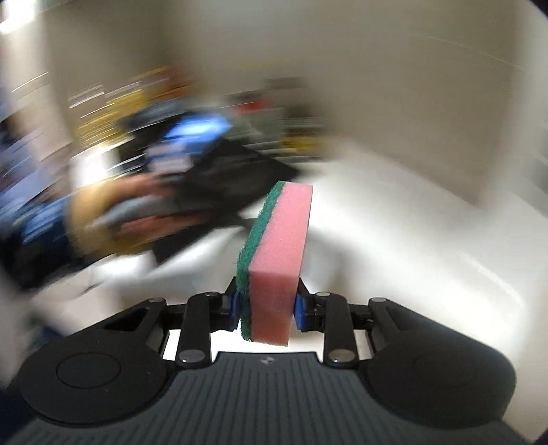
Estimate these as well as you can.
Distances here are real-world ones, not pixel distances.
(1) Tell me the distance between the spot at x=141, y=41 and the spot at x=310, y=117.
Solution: 893 millimetres
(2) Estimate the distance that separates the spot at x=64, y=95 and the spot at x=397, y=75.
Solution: 1282 millimetres
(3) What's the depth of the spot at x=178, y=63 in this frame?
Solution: 1018 millimetres
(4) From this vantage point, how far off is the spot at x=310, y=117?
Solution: 628 millimetres
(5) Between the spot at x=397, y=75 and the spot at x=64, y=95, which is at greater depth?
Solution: The spot at x=64, y=95
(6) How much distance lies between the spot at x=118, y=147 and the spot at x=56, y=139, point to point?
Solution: 463 millimetres
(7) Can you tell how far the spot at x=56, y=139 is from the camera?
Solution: 905 millimetres
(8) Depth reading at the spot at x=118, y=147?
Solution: 872 millimetres
